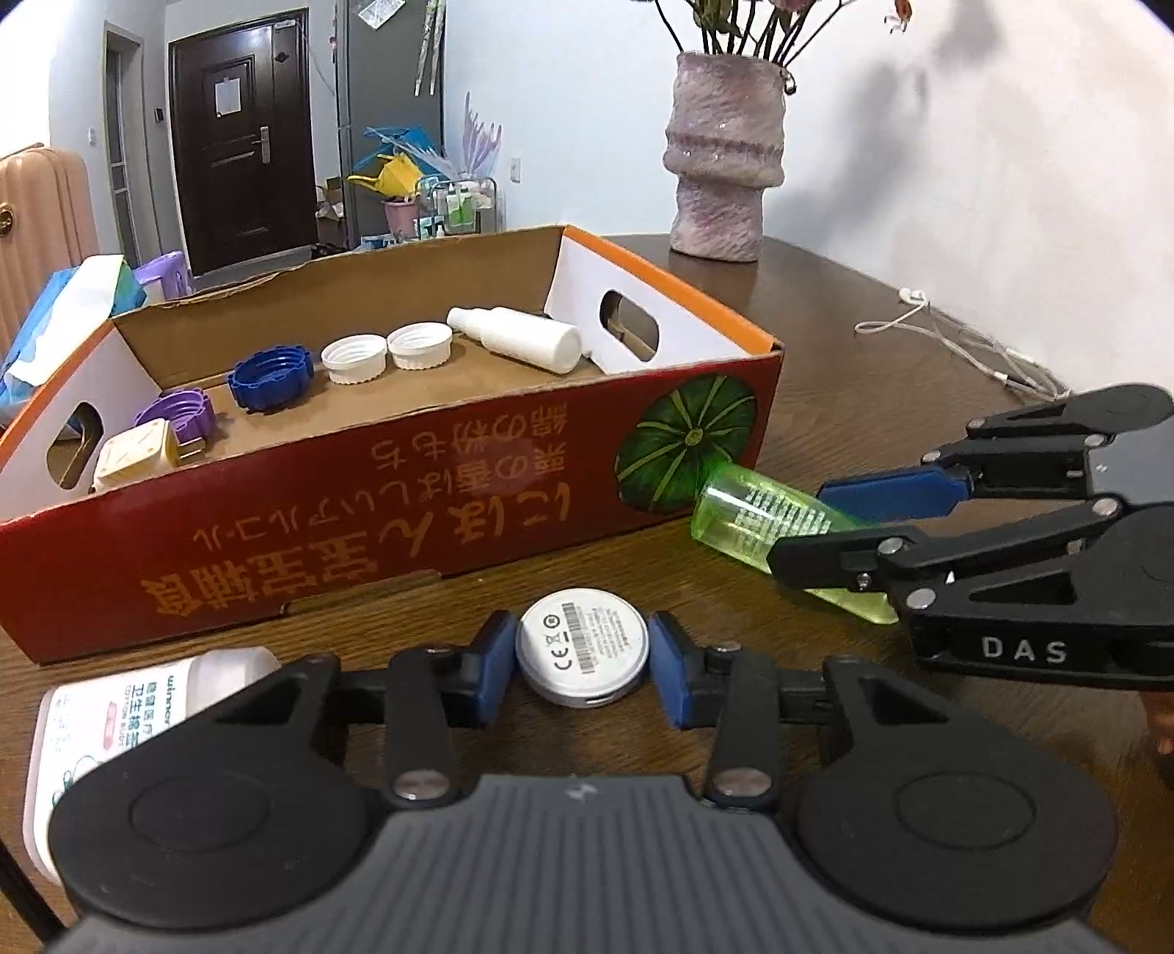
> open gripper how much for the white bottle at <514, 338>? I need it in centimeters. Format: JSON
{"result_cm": 2.8}
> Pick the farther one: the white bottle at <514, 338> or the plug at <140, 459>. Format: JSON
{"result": "white bottle"}
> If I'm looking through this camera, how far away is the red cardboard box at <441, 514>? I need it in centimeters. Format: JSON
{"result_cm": 16.9}
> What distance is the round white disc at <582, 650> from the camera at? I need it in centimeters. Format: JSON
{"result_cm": 15.0}
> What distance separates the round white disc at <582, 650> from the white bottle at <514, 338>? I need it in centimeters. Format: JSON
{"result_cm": 21.0}
